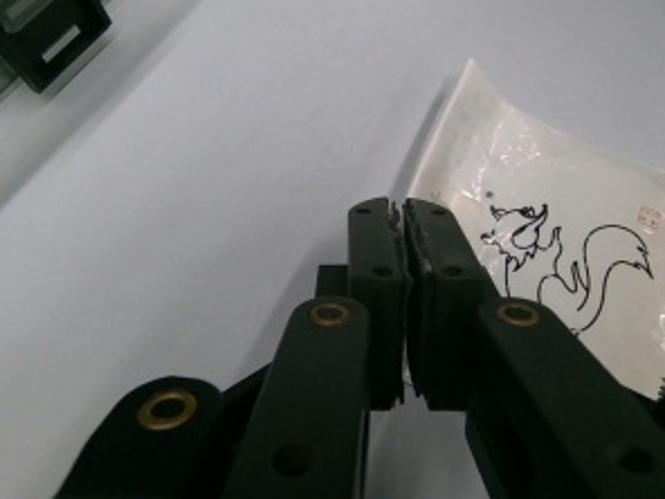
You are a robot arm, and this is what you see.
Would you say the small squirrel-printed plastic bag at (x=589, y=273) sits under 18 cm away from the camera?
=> Yes
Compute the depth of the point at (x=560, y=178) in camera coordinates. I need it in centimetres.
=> Looks like 12 cm.
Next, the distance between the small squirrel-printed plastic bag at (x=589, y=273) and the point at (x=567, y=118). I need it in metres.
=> That's roughly 0.05 m.
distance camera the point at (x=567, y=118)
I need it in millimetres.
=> It's about 133 mm away.
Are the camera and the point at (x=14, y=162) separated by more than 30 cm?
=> No
